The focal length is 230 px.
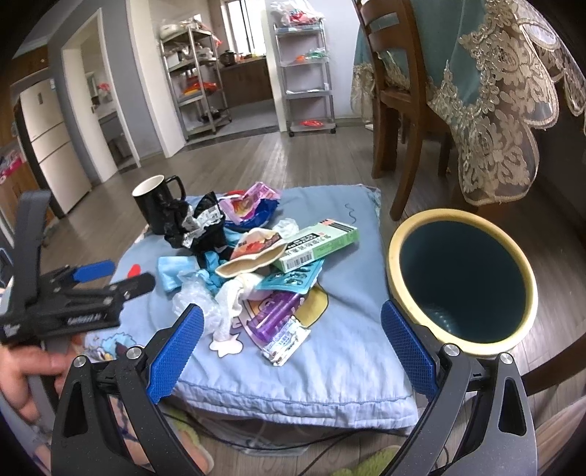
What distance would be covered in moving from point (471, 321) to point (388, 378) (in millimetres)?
310

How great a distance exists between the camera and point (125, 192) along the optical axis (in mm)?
1434

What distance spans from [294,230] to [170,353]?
296 millimetres

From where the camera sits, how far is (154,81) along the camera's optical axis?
1388 millimetres

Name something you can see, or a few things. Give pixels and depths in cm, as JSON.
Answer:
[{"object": "black mug", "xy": [158, 205], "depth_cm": 39.9}, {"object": "cloth-covered table", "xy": [330, 374], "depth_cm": 20.7}, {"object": "bin", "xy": [462, 278], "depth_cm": 35.9}, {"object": "green box", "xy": [315, 245], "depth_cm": 28.9}]

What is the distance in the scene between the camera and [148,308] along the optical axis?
0.979 feet

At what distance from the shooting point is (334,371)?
0.208m

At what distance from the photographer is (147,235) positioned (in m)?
0.444

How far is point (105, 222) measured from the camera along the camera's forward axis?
112.7 centimetres

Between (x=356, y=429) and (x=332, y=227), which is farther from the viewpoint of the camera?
(x=332, y=227)

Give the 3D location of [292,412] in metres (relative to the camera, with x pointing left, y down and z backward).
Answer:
(0.001, 0.176, -0.184)

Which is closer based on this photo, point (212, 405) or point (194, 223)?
point (212, 405)

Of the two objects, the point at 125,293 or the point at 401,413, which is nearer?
the point at 125,293

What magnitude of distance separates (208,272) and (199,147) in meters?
1.897

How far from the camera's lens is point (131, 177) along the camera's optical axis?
1.701 metres

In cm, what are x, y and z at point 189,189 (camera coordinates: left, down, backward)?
(57.7, -29.0, -113.9)

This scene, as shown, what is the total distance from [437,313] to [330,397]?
376 millimetres

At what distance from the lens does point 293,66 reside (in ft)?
4.150
